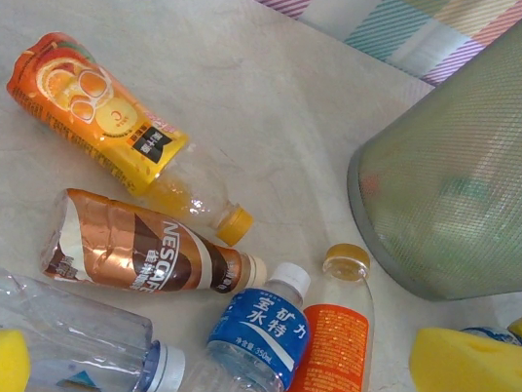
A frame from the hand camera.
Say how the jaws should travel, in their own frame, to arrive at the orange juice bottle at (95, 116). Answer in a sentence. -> From the current fingertip position, the orange juice bottle at (95, 116) is reached by moving 8.3 cm to the left, 1.1 cm up and 19.8 cm forward.
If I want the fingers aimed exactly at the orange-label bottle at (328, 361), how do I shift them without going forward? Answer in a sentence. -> Centering the claw on the orange-label bottle at (328, 361) means moving it 8.0 cm to the right and 14.5 cm down.
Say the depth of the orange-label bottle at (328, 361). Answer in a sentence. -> The image puts the orange-label bottle at (328, 361) at a depth of 26.9 cm.
